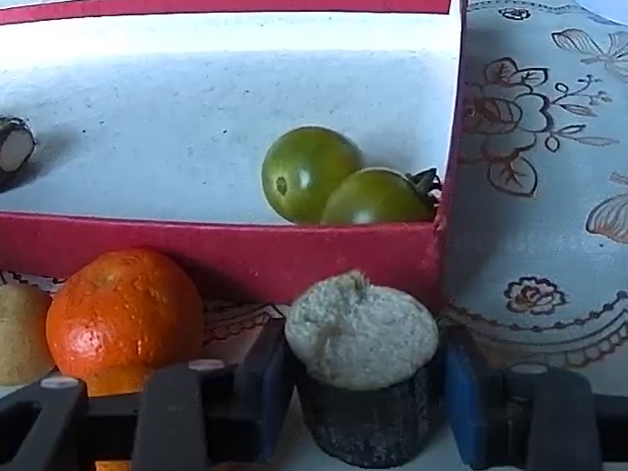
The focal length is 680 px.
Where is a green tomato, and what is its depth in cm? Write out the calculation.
Pixel: (308, 161)
Opposite edges: (273, 209), (335, 132)
Apparent span = √((335 − 273)² + (209 − 132)²) = 99 px
Real span ≈ 3.1 cm
Depth = focal length × real span ÷ apparent span = 680 × 3.1 ÷ 99 = 21.3 cm
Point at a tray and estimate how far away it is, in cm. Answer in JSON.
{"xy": [158, 100], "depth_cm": 31.4}
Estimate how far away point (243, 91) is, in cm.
31.3
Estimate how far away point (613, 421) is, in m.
0.08
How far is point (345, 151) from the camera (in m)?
0.21
